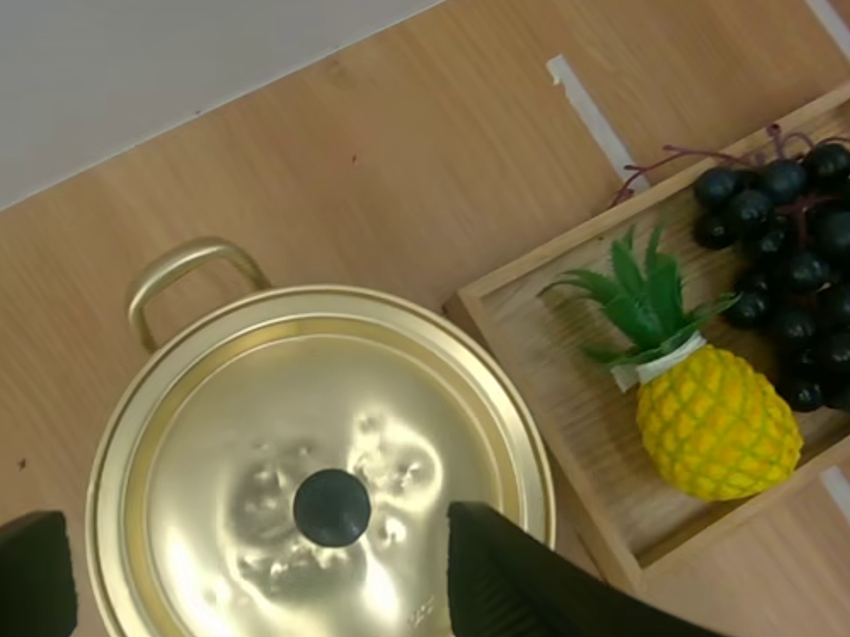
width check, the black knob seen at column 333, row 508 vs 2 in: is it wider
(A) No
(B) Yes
A
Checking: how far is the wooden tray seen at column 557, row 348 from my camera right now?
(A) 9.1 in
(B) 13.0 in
B
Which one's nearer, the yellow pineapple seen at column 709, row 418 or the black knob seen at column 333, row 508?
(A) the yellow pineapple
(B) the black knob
B
